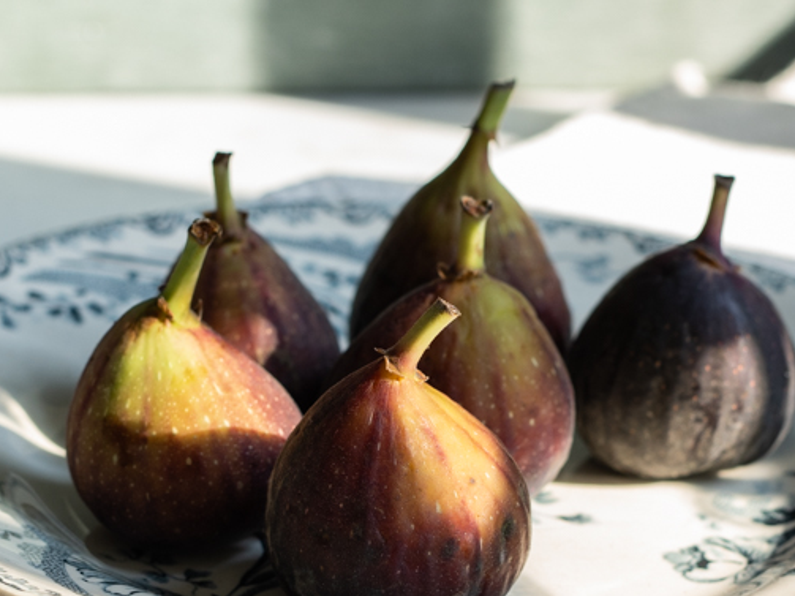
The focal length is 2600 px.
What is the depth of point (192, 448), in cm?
49.2
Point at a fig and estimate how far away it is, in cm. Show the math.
Location: (176, 422)
Edge pixels: (173, 554), (198, 220)
Size in the image = sqrt((198 - 173)^2 + (554 - 220)^2) = 335 px
Actual size ≈ 6.4 cm
Depth = focal length * actual size / size in the image = 2600 * 6.4 / 335 = 49.7 cm
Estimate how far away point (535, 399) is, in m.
0.513
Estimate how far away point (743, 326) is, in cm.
54.0
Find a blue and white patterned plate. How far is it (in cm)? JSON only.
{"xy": [596, 531], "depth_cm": 53.2}
